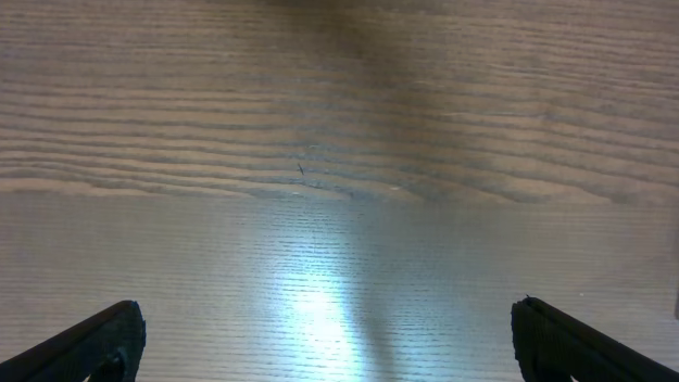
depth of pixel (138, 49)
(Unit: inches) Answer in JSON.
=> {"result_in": 10.3}
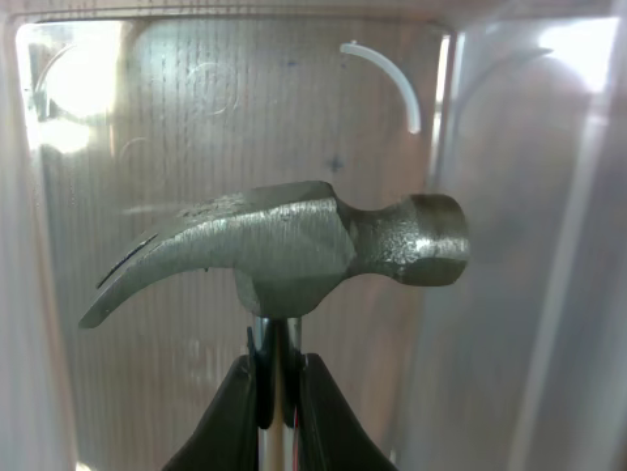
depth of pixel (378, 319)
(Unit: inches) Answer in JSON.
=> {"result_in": 6.8}
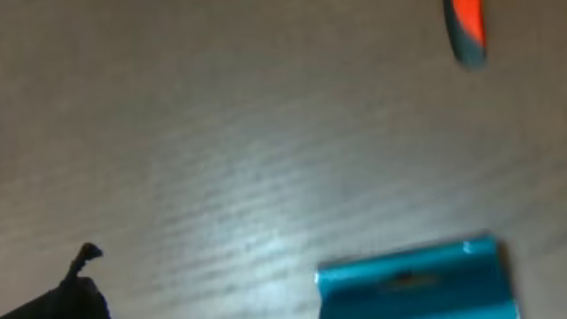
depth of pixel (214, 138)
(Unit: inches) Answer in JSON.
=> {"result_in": 8.2}
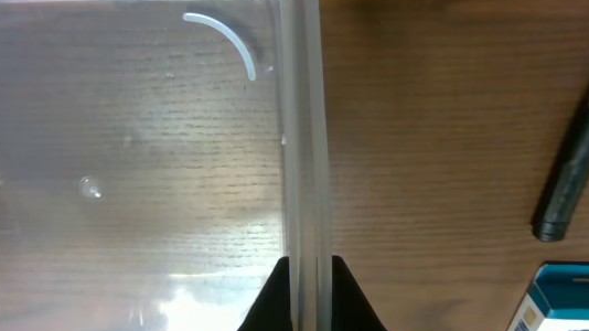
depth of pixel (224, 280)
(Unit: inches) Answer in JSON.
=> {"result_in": 8.9}
